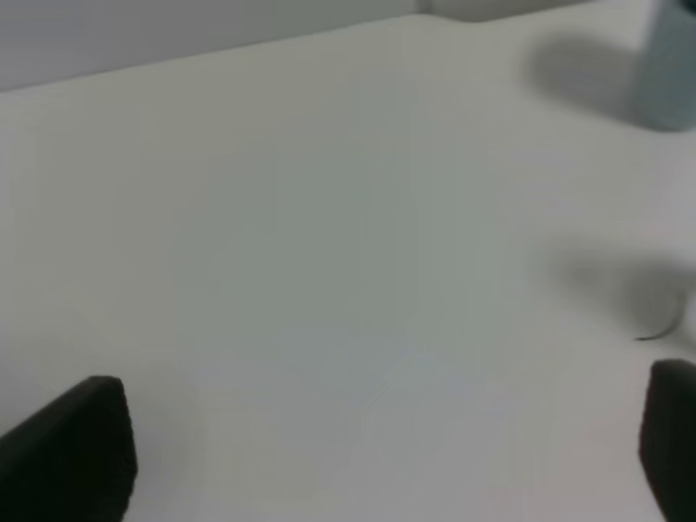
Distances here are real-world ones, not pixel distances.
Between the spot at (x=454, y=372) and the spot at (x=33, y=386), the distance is 258 mm.
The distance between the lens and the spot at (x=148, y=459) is 382 mm.
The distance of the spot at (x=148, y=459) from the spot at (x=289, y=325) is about 112 mm.
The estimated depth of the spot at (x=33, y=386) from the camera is 413 mm.
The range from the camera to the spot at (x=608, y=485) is 349 mm.
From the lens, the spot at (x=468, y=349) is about 395 mm away.
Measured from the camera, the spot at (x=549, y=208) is 439 mm away.
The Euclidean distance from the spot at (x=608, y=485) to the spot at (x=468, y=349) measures 102 mm.
